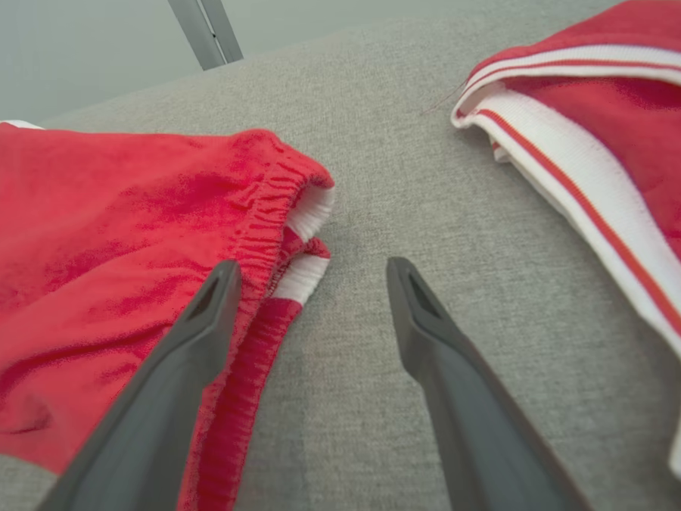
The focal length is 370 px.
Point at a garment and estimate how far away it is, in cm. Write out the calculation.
Pixel: (17, 285)
Opposite edges: (14, 455), (117, 134)
Apparent size = √((117 - 14)² + (455 - 134)²) = 337 px
True size ≈ 13.3 cm
Depth = focal length · true size / apparent size = 370 · 13.3 / 337 = 14.6 cm
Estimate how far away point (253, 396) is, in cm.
11.3
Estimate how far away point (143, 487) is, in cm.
5.5
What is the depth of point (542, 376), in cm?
10.0
